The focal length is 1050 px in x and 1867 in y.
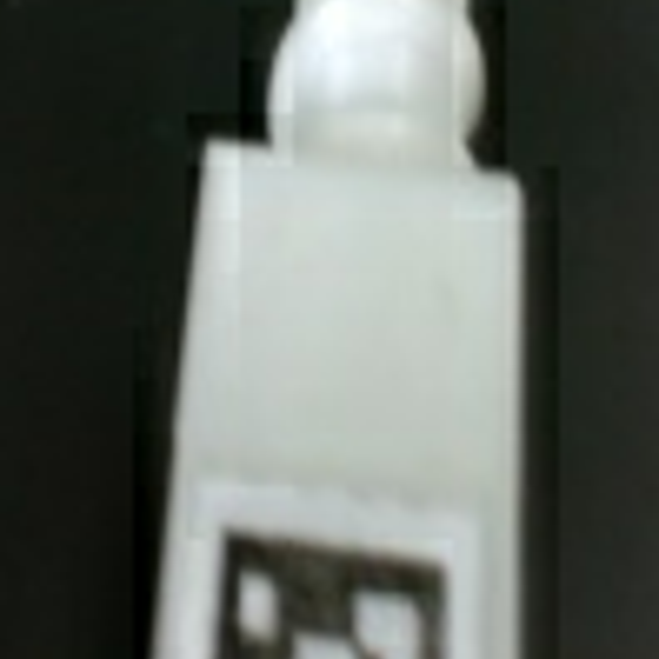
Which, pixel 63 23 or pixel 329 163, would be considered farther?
pixel 63 23

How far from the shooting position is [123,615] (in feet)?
0.40

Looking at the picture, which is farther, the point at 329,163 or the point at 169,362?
the point at 169,362

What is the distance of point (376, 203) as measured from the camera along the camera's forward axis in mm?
98

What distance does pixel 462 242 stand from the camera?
0.10 meters

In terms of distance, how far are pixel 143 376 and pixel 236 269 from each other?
36 millimetres

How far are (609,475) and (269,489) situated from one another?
50 millimetres

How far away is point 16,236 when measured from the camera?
13.6cm

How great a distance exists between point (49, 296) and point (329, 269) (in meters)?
0.05

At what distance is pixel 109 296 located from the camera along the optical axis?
0.435ft

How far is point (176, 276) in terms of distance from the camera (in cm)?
13.3

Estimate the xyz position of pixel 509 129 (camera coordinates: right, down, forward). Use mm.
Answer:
(24, -15, 137)

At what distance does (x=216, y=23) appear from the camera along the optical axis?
0.472 feet

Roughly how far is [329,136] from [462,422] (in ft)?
0.08

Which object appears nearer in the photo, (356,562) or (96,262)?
(356,562)

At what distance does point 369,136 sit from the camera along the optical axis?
0.10 meters

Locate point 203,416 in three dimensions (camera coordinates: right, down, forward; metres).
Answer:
(-0.011, 0.004, 0.093)

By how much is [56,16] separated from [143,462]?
1.63 inches

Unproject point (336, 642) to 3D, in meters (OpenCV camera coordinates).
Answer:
(0.001, 0.014, 0.086)

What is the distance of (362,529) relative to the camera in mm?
89
